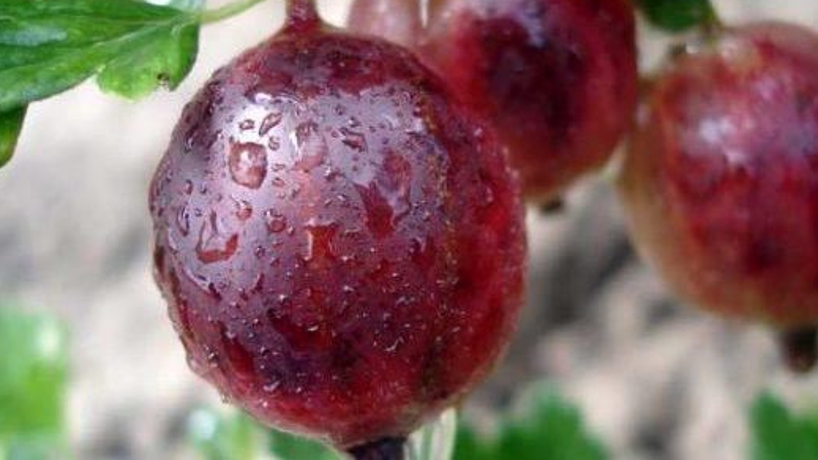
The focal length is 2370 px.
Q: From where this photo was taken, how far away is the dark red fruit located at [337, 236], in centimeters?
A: 13.2 centimeters.
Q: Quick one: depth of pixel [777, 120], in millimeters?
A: 158 millimeters.
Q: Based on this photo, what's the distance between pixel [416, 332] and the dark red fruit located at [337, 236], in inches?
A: 0.3 inches.
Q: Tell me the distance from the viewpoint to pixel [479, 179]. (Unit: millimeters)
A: 138 millimeters.
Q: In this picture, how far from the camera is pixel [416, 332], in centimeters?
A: 13.4 centimeters.
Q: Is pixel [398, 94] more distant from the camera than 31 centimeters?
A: No.
